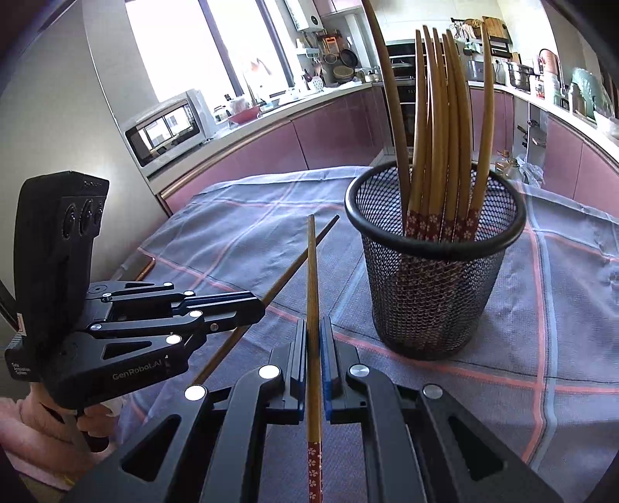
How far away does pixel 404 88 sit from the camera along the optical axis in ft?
5.155

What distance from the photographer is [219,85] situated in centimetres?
123.8

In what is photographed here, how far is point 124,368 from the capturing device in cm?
6.8

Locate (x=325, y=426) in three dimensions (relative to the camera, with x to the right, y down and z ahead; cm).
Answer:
(0.9, 9.7, 12.1)

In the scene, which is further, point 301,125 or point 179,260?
point 301,125

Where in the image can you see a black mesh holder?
[433,286]

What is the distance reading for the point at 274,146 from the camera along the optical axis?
0.927 metres

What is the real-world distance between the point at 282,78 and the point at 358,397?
2514mm

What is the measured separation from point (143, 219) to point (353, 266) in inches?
21.24

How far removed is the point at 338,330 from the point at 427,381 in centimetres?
7.4

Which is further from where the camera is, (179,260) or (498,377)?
(179,260)

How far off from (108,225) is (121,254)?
0.079 metres

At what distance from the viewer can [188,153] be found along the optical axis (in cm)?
68.5

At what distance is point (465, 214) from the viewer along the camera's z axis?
107 millimetres

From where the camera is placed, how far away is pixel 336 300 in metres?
0.189

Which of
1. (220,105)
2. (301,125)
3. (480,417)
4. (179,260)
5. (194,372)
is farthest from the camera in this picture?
(220,105)

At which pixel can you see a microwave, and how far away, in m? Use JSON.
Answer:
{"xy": [166, 128], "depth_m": 0.660}

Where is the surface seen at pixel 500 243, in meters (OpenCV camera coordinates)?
(0.066, -0.009, 0.063)

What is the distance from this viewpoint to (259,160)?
873 mm
